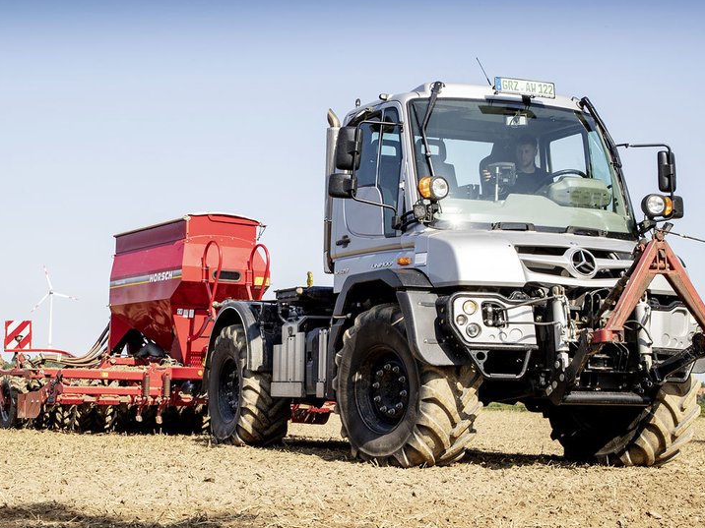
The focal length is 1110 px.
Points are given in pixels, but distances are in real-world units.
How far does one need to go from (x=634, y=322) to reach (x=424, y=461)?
2.11 metres

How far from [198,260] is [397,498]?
8.84 meters

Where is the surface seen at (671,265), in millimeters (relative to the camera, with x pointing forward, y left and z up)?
(9351, -2650, -17)

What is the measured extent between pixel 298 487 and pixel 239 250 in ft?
27.6

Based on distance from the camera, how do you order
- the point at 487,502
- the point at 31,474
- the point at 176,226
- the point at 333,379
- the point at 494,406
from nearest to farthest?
the point at 487,502 → the point at 31,474 → the point at 333,379 → the point at 176,226 → the point at 494,406

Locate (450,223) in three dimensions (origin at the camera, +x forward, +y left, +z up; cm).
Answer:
(981, -86, 35)

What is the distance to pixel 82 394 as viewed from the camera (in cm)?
1528

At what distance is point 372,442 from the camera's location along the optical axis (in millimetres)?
9932

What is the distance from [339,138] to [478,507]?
406cm

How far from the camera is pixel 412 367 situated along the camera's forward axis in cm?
945

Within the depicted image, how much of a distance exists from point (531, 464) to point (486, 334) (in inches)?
82.1

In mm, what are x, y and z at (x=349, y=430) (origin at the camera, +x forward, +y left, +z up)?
(10347, 32, -1553)

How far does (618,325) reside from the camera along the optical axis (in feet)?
29.3

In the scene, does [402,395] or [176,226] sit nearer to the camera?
[402,395]

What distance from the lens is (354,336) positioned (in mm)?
10258

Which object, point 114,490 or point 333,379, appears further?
point 333,379

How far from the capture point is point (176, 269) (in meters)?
16.0

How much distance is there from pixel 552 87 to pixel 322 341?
135 inches

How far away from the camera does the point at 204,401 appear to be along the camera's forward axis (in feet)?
50.6

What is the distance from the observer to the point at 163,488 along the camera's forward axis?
8.17 meters

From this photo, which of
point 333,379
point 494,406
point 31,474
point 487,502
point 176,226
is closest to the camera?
point 487,502

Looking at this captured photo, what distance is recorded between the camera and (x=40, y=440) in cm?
1342
